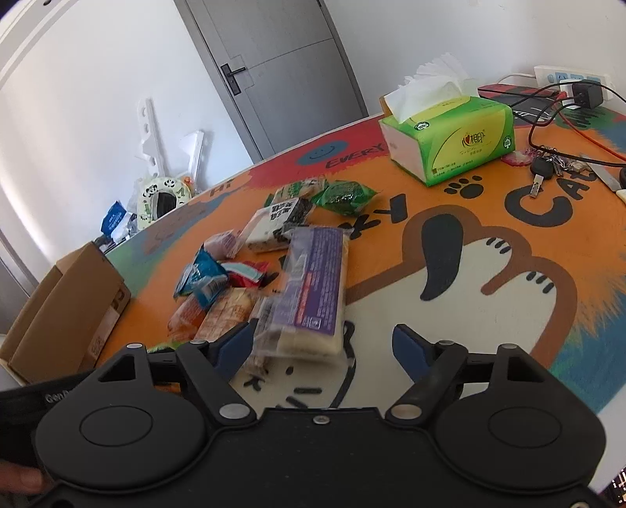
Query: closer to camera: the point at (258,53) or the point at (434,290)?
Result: The point at (434,290).
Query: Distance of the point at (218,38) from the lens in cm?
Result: 137.2 cm.
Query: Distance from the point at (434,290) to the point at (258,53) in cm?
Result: 191.1 cm.
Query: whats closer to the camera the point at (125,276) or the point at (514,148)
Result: The point at (514,148).
